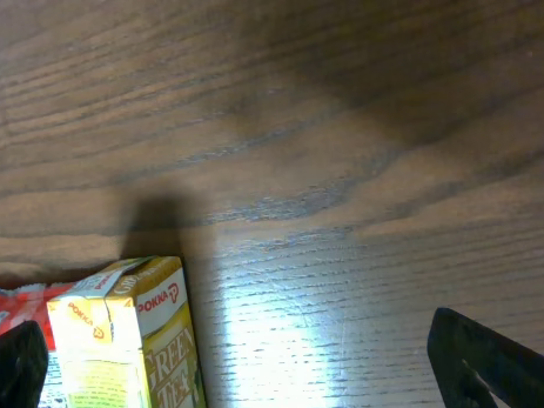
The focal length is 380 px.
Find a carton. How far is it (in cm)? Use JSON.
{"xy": [120, 319], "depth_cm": 14.2}
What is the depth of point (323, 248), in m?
0.173
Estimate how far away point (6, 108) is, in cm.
20.5
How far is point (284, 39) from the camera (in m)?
0.164
